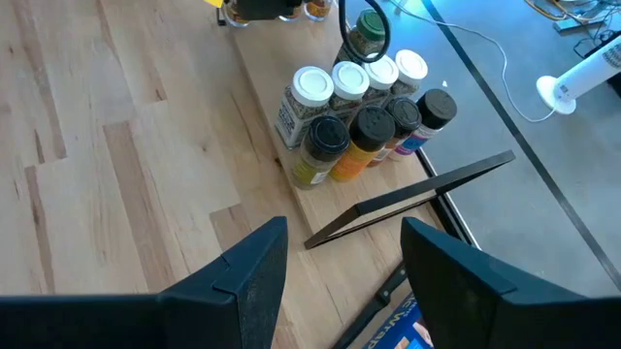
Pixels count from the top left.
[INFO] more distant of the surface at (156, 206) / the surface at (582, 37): The surface at (582, 37).
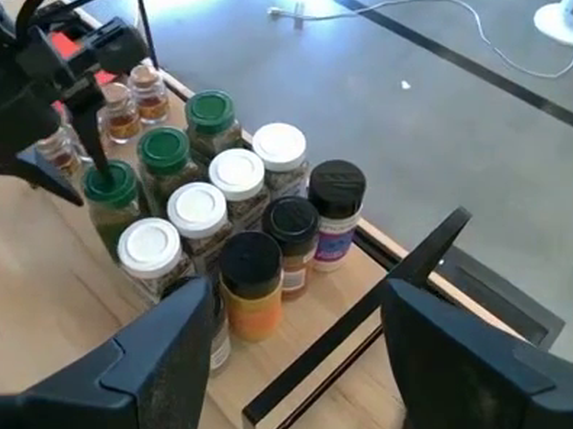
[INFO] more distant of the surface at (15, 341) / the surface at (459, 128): The surface at (459, 128).
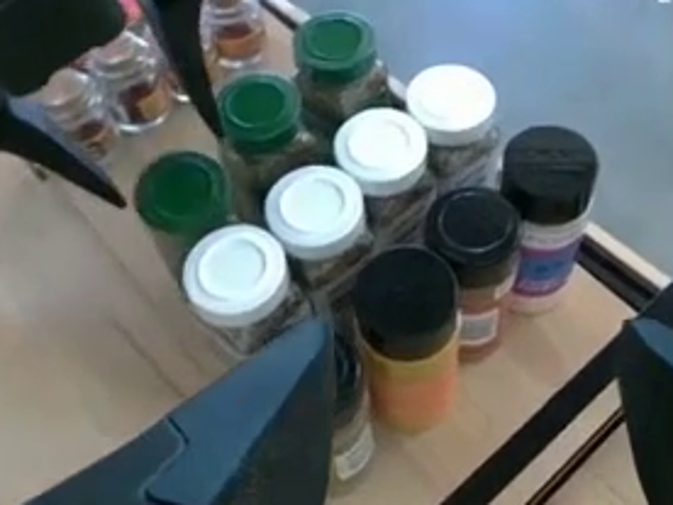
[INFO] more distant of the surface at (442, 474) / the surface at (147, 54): The surface at (147, 54).
